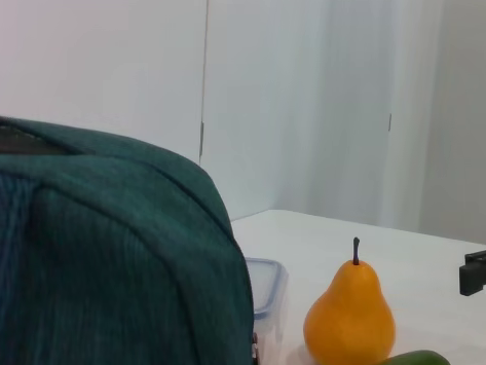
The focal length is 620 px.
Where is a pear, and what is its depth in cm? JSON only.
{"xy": [349, 322], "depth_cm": 41.8}
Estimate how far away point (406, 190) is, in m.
1.530
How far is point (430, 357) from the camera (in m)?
0.415
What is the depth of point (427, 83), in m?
1.551
